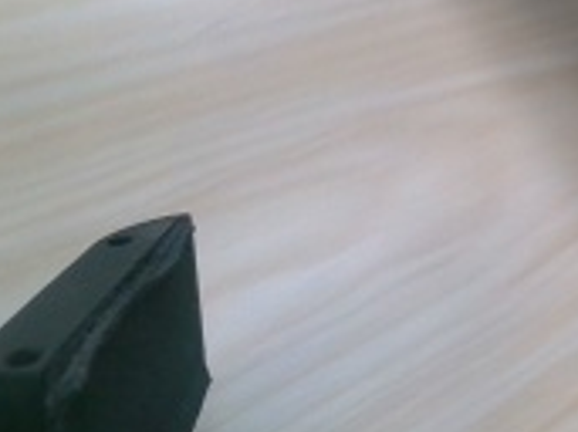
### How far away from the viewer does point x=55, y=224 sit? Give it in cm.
From the lens, point x=55, y=224 is about 14.5cm away.

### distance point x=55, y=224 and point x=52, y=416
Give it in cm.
Measured in 3D, the distance from point x=55, y=224 to point x=52, y=416 is 8.8cm.

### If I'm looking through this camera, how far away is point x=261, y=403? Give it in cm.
The camera is separated from point x=261, y=403 by 13.4cm.

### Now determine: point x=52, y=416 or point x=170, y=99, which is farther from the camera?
Between point x=170, y=99 and point x=52, y=416, the one that lies farther from the camera is point x=170, y=99.

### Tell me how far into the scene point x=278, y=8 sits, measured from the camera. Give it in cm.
Point x=278, y=8 appears at a camera distance of 17.8cm.

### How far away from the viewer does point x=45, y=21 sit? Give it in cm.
The depth of point x=45, y=21 is 16.8cm.

